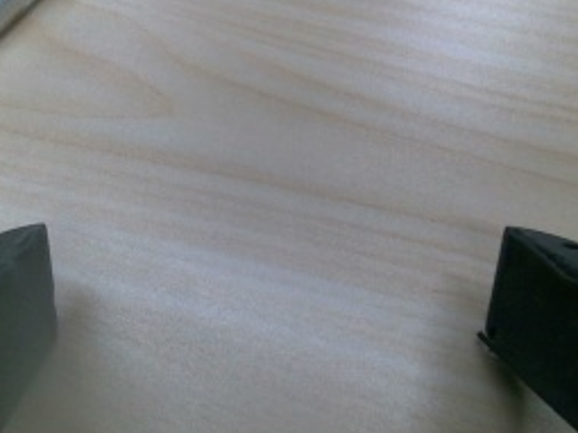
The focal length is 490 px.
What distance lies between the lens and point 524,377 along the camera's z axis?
0.278ft

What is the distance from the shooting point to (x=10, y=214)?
0.343 ft

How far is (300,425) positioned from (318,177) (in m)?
0.055

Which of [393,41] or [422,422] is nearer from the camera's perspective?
[422,422]

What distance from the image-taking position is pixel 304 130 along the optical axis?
0.408ft

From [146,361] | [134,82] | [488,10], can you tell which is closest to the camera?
[146,361]

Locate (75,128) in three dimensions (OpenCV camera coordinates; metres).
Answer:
(-0.053, -0.022, 0.117)

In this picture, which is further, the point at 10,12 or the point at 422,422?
the point at 10,12

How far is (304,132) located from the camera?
4.88 inches

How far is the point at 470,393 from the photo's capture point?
0.324 ft

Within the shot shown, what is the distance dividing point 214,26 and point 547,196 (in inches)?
3.79

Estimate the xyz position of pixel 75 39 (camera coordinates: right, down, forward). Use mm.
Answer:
(-59, -49, 131)

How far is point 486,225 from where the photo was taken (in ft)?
0.384

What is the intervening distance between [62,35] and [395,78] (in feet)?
0.304

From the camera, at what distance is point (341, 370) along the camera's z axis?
3.85 inches

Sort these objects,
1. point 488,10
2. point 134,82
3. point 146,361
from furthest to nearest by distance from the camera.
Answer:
1. point 488,10
2. point 134,82
3. point 146,361

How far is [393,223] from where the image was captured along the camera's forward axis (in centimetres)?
11.5

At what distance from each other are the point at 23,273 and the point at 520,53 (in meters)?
0.138

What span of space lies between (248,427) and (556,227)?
8.2 cm

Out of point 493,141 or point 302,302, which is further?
point 493,141

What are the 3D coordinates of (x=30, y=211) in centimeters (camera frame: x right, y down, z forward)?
(-5.9, -0.1, 10.6)

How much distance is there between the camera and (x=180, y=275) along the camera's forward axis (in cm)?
10.3

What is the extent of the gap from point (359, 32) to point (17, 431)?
0.129 meters
